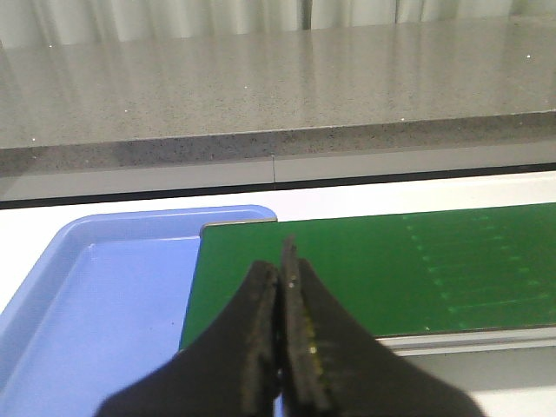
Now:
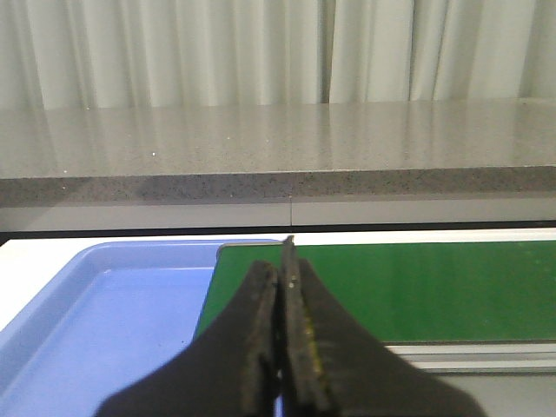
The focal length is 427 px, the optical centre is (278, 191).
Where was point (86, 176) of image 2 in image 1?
[57, 145]
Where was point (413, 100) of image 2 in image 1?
[400, 22]
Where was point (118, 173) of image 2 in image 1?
[90, 138]
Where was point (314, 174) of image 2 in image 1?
[296, 131]
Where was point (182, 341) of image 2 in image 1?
[173, 323]
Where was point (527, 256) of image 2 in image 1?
[508, 224]
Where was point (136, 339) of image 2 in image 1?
[128, 321]
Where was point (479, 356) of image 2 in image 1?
[456, 341]
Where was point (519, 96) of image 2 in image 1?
[511, 14]
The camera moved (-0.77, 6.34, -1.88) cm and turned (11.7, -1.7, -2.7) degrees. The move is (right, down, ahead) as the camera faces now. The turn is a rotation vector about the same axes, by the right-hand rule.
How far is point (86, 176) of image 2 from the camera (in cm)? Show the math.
In image 1: (57, 145)
Lens distortion: small
Without the rotation = (57, 145) rotated by (-11.7, 1.7, 2.7) degrees = (74, 223)
Parallax in y = 223 - 176 = 47 px
Pixels from centre = 223 - 191 = 32 px
Depth = (focal length * move down - pixels from centre * move ahead) / parallax = (427 * 6.34 - 32 * (-1.88)) / 47 = (2707.18 - (-60.16)) / 47 = 2767.34 / 47 = 58.9 cm
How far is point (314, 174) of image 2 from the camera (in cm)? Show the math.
In image 1: (296, 131)
Lens distortion: small
Without the rotation = (296, 131) rotated by (-11.7, 1.7, 2.7) degrees = (309, 220)
Parallax in y = 220 - 174 = 46 px
Pixels from centre = 220 - 191 = 29 px
Depth = (focal length * move down - pixels from centre * move ahead) / parallax = (427 * 6.34 - 29 * (-1.88)) / 46 = (2707.18 - (-54.52)) / 46 = 2761.7 / 46 = 60.0 cm
